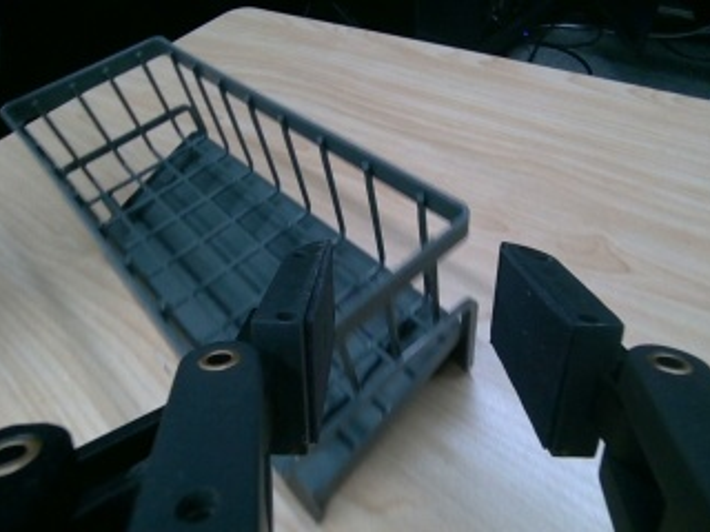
- Which sits closer to the camera, the point at (653, 282) or the point at (447, 76), in this frame?
- The point at (653, 282) sits closer.
- 30cm: is the point at (371, 67) farther than that from the camera? Answer yes or no.
- yes
- I'd like the distance from the camera to the point at (575, 114). Measure in centimeters.
- Close to 33.4cm.
- Need to know the nearer one: the point at (63, 395) or the point at (458, 380).
- The point at (458, 380) is the nearer one.
- i need the depth for the point at (52, 386)
Measure in centimeters.
- 25.7cm from the camera.
